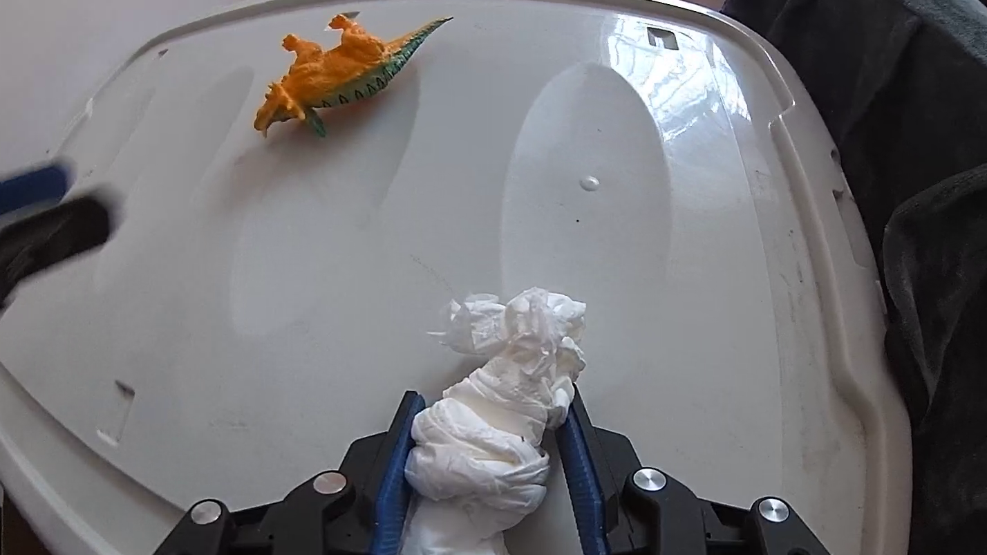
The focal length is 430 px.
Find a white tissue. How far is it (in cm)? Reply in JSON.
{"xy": [477, 466], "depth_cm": 8.7}
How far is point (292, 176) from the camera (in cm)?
17.7
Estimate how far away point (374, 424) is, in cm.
12.5
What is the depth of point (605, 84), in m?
0.201
